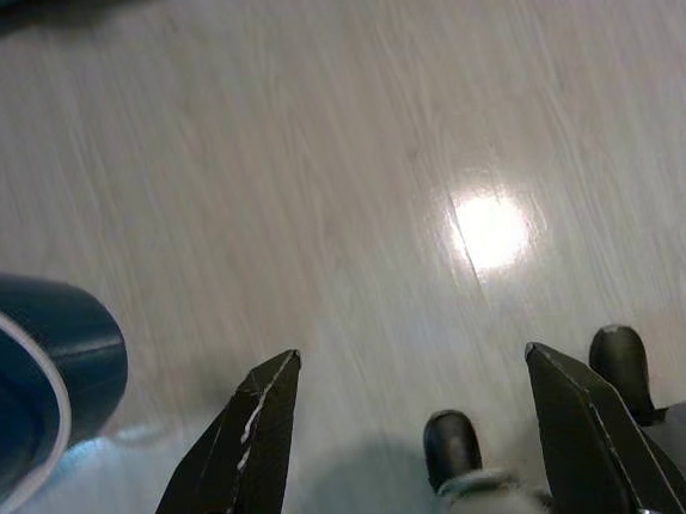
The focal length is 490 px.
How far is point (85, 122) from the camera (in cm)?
66.3
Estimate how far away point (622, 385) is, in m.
0.609
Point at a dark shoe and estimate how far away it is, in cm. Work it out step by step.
Location: (452, 451)
Endpoints: (426, 454), (478, 443)
Size in the image = √((478 − 426)² + (454 − 443)²) = 53 px
Actual size ≈ 6.7 cm
Distance from the camera = focal length × actual size ÷ size in the image = 490 × 6.7 ÷ 53 = 61.9 cm
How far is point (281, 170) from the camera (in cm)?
66.1
